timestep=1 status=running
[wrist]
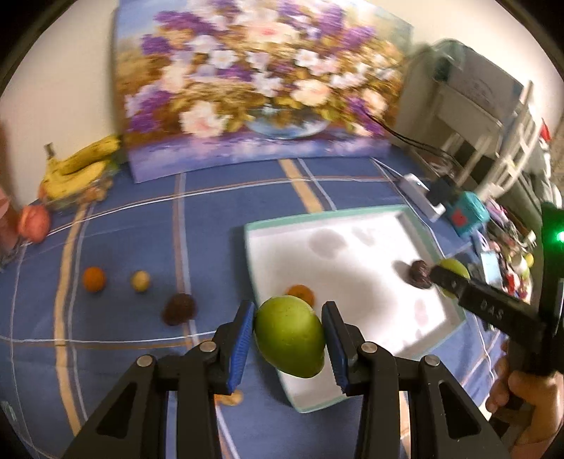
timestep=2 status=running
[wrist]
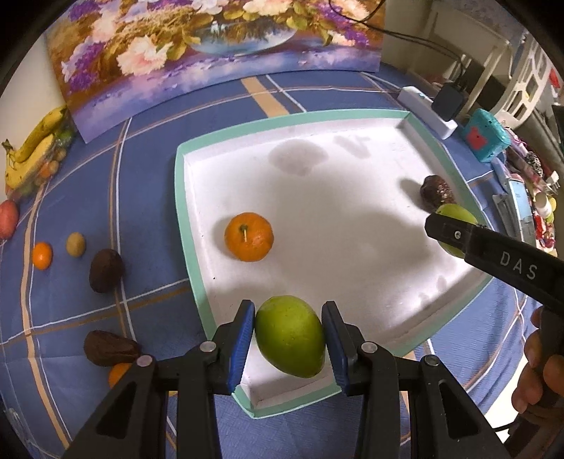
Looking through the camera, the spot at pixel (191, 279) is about 0.131 m away.
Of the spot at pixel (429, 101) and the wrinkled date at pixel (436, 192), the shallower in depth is the wrinkled date at pixel (436, 192).
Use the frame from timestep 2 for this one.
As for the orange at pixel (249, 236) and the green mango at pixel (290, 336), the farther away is the orange.
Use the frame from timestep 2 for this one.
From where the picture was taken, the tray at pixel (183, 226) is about 0.147 m away.
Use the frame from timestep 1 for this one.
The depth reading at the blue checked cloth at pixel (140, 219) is 0.287 m.
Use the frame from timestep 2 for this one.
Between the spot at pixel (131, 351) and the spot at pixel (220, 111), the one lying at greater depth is the spot at pixel (220, 111).
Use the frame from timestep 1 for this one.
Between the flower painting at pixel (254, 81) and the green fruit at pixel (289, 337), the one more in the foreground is the green fruit.
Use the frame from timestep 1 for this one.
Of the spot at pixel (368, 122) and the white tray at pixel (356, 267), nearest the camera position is the white tray at pixel (356, 267).
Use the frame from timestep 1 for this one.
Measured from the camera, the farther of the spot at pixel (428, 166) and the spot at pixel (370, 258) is the spot at pixel (428, 166).
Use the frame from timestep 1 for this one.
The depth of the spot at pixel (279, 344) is 0.092 m.
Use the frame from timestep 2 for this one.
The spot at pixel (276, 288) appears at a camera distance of 0.161 m.
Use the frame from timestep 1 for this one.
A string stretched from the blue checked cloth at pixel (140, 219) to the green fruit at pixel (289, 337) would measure 0.315 m.
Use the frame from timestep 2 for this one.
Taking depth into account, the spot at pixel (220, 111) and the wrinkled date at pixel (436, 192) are 0.267 m apart.
